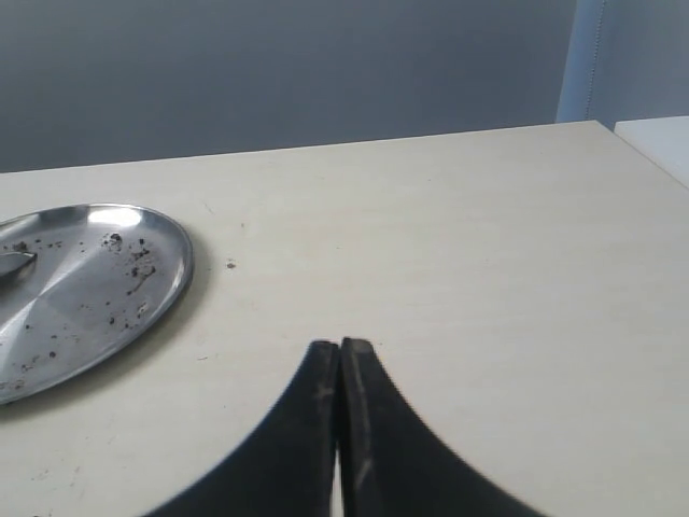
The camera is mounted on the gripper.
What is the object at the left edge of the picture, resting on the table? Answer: It is a round, shiny metal dish with dark specks in it.
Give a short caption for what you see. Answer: Speckled metal dish on a pale table
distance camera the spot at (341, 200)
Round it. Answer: 57 centimeters
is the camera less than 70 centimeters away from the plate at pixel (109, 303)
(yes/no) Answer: yes
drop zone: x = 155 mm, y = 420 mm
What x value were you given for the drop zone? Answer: The x value for the drop zone is 155 mm.
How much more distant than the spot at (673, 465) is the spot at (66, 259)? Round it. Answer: 20 centimeters
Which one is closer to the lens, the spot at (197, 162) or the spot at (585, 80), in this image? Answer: the spot at (197, 162)
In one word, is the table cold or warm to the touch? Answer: Unknown
